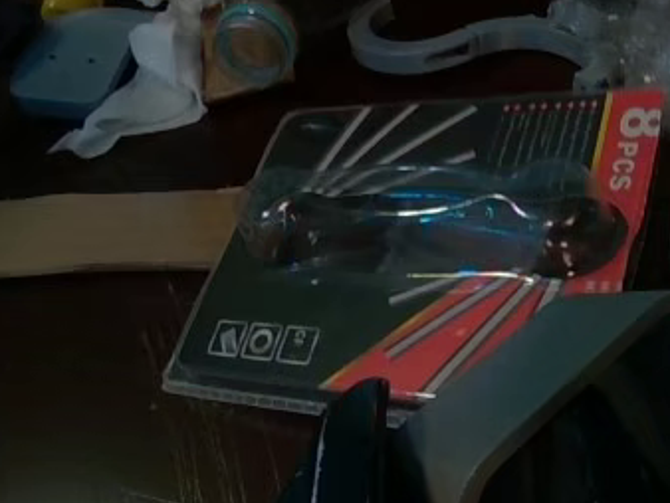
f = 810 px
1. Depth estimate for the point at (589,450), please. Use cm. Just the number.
8.4
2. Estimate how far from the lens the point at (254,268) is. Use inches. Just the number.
9.7
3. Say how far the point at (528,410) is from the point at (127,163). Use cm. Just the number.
26.8
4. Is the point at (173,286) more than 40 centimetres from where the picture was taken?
no
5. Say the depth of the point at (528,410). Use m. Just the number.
0.085
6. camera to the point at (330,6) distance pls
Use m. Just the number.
0.342
